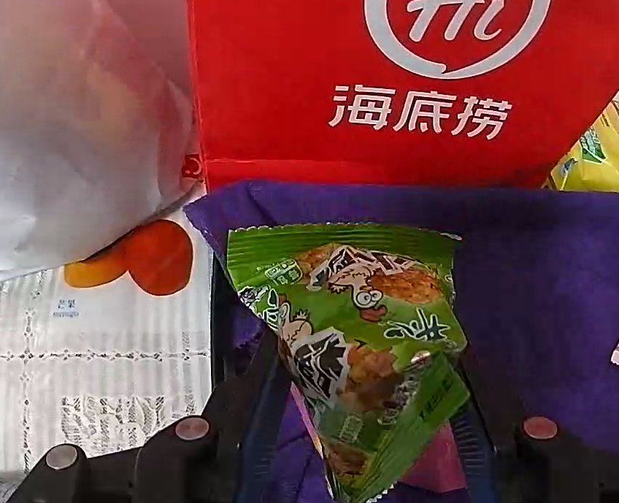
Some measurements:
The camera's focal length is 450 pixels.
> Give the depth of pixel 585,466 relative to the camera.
about 5.9 cm
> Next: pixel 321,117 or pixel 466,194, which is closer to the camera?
pixel 321,117
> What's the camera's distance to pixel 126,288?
about 24.1 cm
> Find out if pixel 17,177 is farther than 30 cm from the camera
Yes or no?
no
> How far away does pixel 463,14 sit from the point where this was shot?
about 16.2 cm
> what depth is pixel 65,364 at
about 21.2 cm
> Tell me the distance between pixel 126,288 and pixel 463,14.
about 22.2 cm
